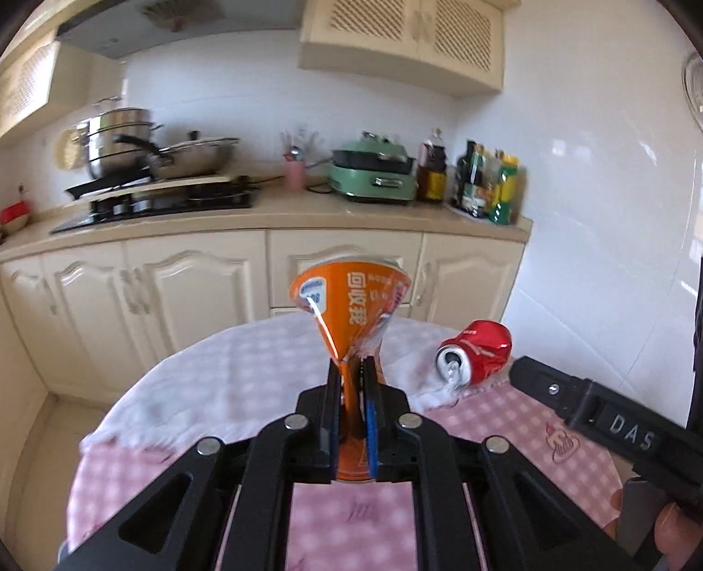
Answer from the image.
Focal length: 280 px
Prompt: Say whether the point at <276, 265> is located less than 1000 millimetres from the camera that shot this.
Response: yes

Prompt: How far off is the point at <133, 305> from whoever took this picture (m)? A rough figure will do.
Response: 0.64 metres

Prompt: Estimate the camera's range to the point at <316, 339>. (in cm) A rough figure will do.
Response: 36 centimetres

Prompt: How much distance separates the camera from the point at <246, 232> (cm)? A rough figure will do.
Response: 64 centimetres

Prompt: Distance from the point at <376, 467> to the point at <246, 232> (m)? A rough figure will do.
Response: 0.66 metres

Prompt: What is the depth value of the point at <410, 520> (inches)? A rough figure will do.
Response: 6 inches

